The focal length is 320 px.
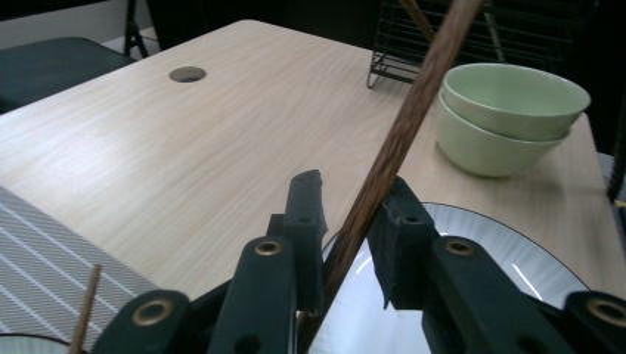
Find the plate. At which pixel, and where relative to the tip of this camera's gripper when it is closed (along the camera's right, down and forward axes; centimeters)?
(533, 251), offset (14.1, 4.4, 10.4)

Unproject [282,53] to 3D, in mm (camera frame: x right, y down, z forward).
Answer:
(-50, -200, 518)

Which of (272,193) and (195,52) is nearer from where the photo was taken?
(272,193)

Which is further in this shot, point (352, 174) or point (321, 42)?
point (321, 42)

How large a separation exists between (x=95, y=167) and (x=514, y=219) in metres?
0.39

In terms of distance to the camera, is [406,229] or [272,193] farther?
[272,193]

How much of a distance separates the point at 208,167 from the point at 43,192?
0.14 metres

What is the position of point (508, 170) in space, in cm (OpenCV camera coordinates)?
(18.7, -0.6, 30.5)

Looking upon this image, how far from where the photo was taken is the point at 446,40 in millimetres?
78

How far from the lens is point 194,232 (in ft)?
0.83

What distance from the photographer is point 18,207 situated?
0.26 m

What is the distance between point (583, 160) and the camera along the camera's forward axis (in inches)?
14.53

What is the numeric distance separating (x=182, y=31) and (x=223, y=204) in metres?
1.40

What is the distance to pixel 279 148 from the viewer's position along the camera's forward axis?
0.34 meters

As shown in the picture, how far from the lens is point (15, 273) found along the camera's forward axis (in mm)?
216

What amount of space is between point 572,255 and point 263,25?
1.918 feet

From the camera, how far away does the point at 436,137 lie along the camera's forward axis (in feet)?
1.24

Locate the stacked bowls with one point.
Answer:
(508, 111)

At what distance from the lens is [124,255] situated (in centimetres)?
23.2
